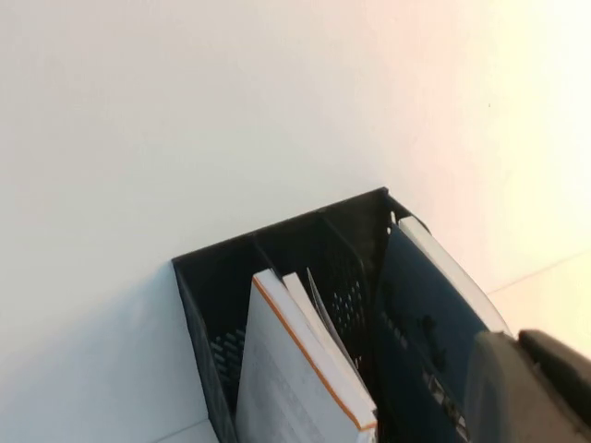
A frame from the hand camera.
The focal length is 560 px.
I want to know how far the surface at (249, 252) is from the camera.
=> 557 mm
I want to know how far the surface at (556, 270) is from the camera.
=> 855 mm
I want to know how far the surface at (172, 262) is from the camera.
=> 530 mm
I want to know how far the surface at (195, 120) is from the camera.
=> 462 mm
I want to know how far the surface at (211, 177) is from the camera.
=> 500 mm
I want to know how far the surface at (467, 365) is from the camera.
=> 488 mm
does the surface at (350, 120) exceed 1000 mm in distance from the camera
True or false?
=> false
